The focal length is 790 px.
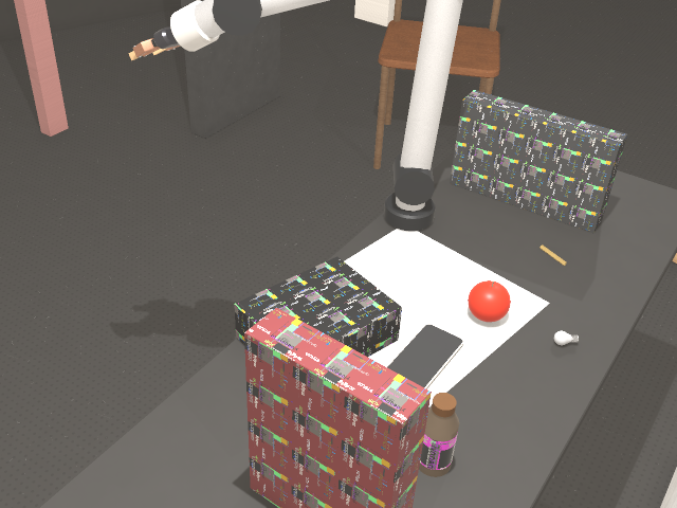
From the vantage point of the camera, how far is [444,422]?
99.0 cm

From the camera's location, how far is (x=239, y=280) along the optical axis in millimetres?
2527

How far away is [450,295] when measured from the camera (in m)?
1.344

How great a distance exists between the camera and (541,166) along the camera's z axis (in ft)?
4.927

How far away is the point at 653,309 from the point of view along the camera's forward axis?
2.504m

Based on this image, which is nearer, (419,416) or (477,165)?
(419,416)

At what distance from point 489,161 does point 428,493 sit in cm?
75.0

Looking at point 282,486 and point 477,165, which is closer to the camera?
point 282,486

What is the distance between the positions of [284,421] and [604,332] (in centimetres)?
63.9

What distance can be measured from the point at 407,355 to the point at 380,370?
405 mm

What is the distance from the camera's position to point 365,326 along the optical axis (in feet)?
3.836

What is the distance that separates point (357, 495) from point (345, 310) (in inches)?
14.63

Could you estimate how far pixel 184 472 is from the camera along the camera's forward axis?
1.033 metres

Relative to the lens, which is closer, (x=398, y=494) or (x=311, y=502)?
(x=398, y=494)

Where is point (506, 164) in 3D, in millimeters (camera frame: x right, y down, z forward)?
(328, -175, 1540)

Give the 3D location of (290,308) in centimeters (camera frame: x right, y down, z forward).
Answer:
(-7.3, 8.3, 119.4)

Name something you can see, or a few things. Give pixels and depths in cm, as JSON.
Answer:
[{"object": "phone", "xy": [426, 355], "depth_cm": 121.5}, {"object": "bottle", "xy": [439, 436], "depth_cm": 99.6}, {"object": "box", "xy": [535, 159], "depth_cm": 150.0}]

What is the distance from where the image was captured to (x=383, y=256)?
142.4 cm
